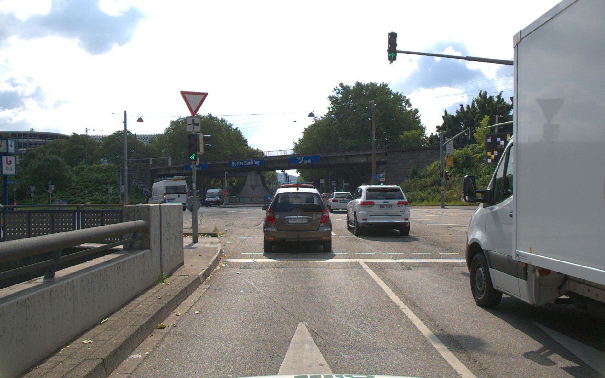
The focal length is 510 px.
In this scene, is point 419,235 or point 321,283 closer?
point 321,283

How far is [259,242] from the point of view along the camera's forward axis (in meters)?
14.6

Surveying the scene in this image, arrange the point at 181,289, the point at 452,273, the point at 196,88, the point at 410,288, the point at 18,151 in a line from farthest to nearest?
the point at 18,151, the point at 196,88, the point at 452,273, the point at 410,288, the point at 181,289

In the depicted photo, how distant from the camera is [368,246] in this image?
1334 centimetres

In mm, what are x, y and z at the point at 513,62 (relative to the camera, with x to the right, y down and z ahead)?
(2235, -1271, 5515)

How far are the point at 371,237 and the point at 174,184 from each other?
93.5ft

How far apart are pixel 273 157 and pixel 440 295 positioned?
2614 inches

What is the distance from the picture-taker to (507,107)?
571 centimetres

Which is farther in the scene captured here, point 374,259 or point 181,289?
point 374,259

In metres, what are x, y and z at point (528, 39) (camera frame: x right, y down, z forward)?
(2.27, -1.43, 5.23)

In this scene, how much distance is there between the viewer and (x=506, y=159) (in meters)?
5.74

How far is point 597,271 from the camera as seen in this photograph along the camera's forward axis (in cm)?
400

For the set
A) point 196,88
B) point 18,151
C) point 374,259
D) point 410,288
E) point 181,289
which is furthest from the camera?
point 18,151

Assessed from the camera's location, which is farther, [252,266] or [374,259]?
[374,259]

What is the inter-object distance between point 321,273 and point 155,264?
2936 mm

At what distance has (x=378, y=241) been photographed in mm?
15029

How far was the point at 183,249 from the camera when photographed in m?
8.99

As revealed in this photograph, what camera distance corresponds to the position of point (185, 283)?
7.17 meters

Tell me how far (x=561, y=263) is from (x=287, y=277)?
192 inches

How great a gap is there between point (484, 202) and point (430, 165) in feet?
164

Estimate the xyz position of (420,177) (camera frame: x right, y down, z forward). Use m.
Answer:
(12.24, -0.88, 55.17)

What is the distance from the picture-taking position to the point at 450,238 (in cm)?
1571

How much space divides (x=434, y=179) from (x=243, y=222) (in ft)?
112
